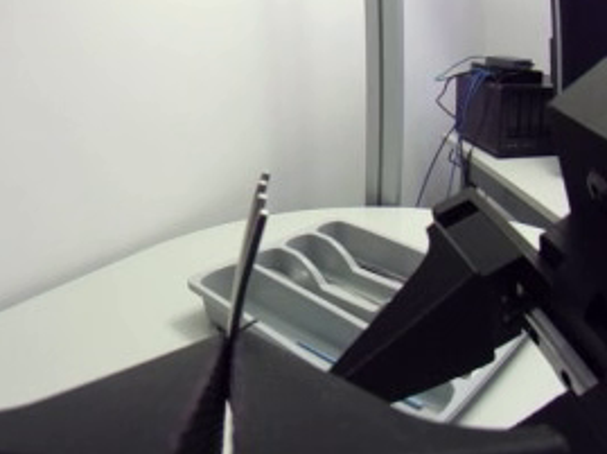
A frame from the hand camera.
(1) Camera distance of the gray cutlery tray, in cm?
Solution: 59.6 centimetres
